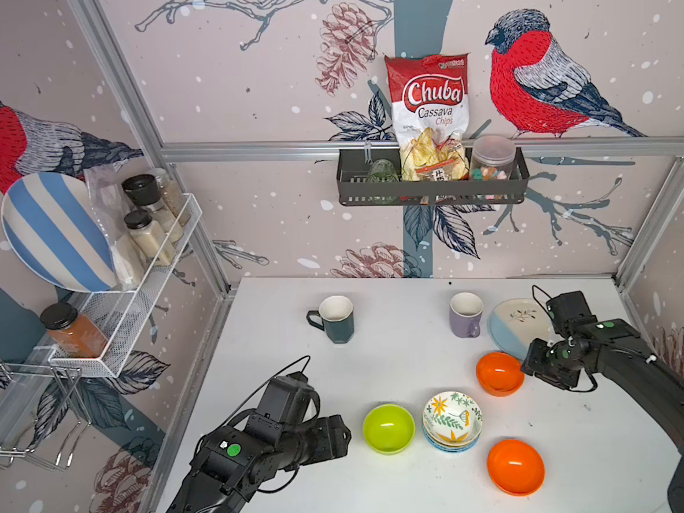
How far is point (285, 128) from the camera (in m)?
0.935
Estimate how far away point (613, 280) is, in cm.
126.4
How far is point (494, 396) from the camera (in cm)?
97.7
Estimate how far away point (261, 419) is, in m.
0.556
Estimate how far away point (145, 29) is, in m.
0.783
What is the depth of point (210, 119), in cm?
91.8
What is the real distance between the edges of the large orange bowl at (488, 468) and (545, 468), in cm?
11.2
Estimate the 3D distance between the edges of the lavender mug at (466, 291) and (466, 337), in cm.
11.8
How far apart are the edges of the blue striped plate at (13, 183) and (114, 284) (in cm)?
19.4
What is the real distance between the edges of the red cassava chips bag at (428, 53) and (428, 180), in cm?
23.4
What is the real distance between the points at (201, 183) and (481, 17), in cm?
72.4
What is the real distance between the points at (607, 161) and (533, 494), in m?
0.789
